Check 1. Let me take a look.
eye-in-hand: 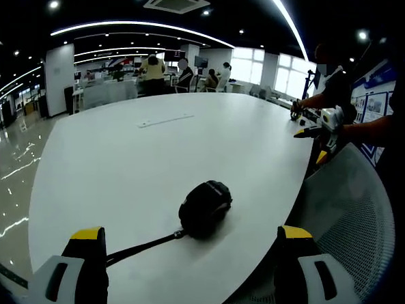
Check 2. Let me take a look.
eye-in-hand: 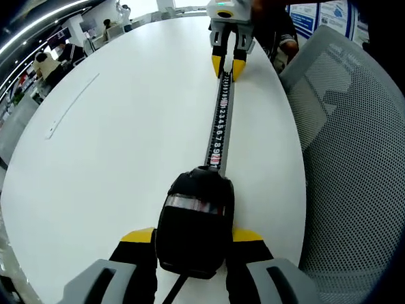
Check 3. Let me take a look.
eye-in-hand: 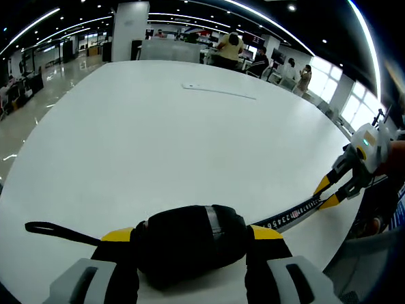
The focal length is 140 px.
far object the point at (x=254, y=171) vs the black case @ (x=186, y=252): point at (x=254, y=171)
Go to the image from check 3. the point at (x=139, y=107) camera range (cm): 30.1
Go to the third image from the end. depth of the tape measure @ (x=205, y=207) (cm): 19.0
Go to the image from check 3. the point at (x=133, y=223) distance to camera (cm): 13.4
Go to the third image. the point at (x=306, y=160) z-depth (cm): 29.1
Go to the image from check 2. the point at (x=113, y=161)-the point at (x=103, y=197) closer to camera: point at (x=103, y=197)
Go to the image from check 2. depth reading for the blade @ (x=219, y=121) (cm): 21.1
